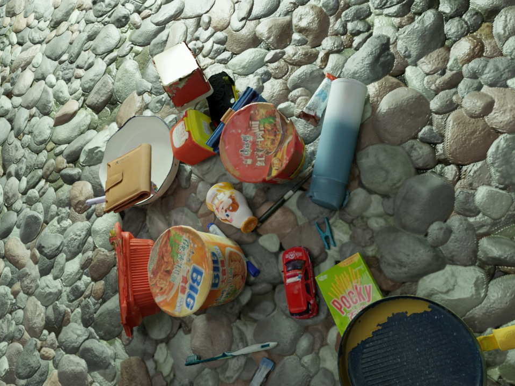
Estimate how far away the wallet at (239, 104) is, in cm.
91.4
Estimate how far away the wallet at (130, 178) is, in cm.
98.1
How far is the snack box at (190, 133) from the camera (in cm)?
98.0
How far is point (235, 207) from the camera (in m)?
0.87
